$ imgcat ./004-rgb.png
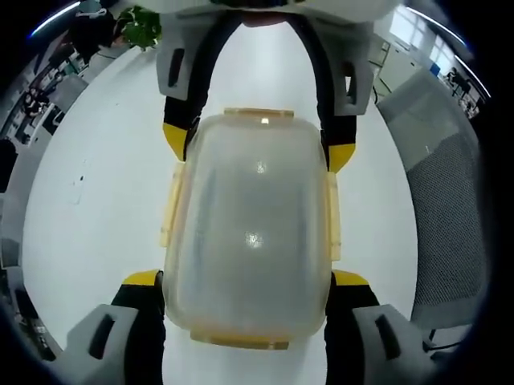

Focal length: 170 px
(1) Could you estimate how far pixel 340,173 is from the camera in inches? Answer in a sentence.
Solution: In this image, the depth of pixel 340,173 is roughly 7.6 in.
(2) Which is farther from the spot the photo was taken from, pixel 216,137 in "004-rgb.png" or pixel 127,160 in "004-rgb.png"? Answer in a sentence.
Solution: Between pixel 216,137 in "004-rgb.png" and pixel 127,160 in "004-rgb.png", the more distant from the lens is pixel 127,160 in "004-rgb.png".
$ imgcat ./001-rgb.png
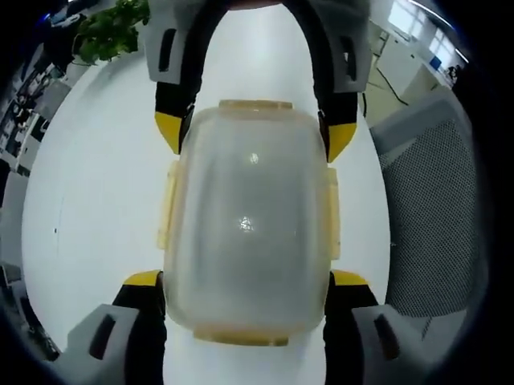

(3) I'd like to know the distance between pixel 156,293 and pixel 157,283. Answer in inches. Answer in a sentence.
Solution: The actual distance between pixel 156,293 and pixel 157,283 is close to 0.4 in.
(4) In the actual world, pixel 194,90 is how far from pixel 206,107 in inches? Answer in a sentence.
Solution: Pixel 206,107 lies at a distance from pixel 194,90 of about 5.8 in.
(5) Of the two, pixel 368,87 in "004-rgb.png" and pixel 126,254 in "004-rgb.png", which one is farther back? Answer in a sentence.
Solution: Between pixel 368,87 in "004-rgb.png" and pixel 126,254 in "004-rgb.png", the more distant from the lens is pixel 126,254 in "004-rgb.png".
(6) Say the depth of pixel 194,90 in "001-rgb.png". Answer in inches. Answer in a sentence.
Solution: Pixel 194,90 in "001-rgb.png" has a depth from the camera of 3.5 in.
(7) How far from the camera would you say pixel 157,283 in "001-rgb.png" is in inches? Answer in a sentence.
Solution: Looking through the camera, pixel 157,283 in "001-rgb.png" is about 3.1 in away.
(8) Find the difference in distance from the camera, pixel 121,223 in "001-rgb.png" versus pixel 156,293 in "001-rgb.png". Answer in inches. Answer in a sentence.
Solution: Pixel 121,223 in "001-rgb.png" is farther from the camera than pixel 156,293 in "001-rgb.png" by 4.0 in.
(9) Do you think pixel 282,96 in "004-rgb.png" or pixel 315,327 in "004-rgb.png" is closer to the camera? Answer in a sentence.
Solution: In the comparison between pixel 282,96 in "004-rgb.png" and pixel 315,327 in "004-rgb.png", the closer to the camera is pixel 315,327 in "004-rgb.png".
